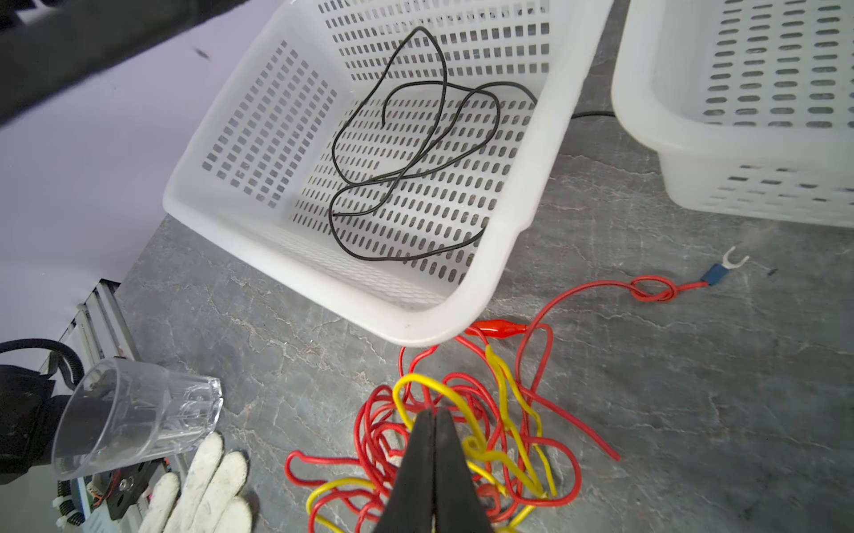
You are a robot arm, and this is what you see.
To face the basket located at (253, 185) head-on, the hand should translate 198 mm left and 2 mm up.
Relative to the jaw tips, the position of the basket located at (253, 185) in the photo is higher.
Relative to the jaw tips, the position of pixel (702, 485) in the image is lower.
